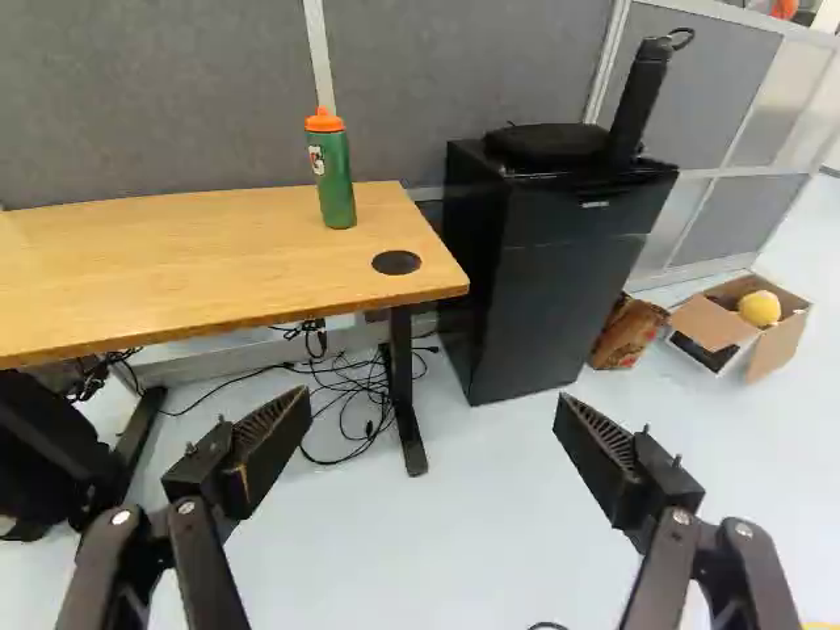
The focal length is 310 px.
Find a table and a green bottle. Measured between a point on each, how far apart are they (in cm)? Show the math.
Table: pixel (158, 256), depth ≈ 59.1 cm
Green bottle: pixel (336, 180), depth ≈ 64.3 cm
Gap across the image ≈ 36.8 cm
Depth gap = 64.3 - 59.1 = 5.2 cm
Straight-line distance = √(gap across the image² + depth gap²) = √(36.8² + 5.2²) = 37.2 cm
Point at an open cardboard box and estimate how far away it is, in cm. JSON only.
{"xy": [776, 348], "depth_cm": 124.6}
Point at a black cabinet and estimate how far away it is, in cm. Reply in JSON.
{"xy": [525, 288], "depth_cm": 86.7}
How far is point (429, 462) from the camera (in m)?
0.99
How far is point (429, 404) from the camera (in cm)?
115.5
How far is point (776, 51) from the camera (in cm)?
112.2
